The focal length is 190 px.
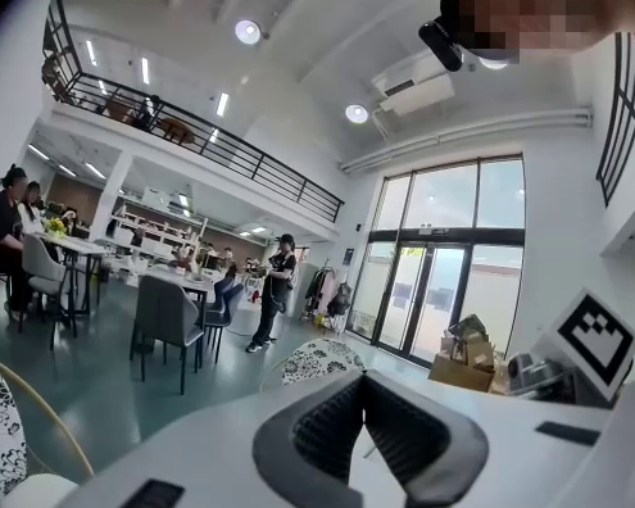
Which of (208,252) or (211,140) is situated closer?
(211,140)

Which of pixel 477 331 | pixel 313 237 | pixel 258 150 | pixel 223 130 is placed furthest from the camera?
pixel 313 237

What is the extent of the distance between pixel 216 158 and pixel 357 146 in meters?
4.119

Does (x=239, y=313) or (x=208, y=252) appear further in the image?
(x=208, y=252)

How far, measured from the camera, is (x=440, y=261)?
10.688 ft

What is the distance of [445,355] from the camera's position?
1953 mm

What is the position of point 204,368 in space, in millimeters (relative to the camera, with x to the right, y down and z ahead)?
(-1079, 1004, 1530)

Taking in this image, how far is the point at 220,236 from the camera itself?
26.136ft

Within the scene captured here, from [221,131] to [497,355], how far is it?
6654 millimetres

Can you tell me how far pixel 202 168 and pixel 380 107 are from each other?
4124 mm

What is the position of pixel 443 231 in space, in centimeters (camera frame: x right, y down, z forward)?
(244.4, -50.3, 332.2)

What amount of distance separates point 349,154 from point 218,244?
6.078 meters

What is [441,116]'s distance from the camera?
3.588m

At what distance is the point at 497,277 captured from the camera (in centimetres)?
231.8

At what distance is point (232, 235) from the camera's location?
27.103 feet

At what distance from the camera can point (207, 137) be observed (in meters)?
3.951

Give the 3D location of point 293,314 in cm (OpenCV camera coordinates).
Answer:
(-72.4, 170.8, 537.3)

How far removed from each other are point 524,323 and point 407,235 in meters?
2.855

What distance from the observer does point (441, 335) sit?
278.3cm

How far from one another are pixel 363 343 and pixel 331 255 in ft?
8.541

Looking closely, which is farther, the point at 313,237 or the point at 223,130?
the point at 313,237

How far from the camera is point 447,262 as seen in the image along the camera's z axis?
314.2 cm

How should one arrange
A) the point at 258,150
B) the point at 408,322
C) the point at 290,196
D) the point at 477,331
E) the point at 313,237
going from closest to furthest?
the point at 477,331
the point at 408,322
the point at 258,150
the point at 290,196
the point at 313,237
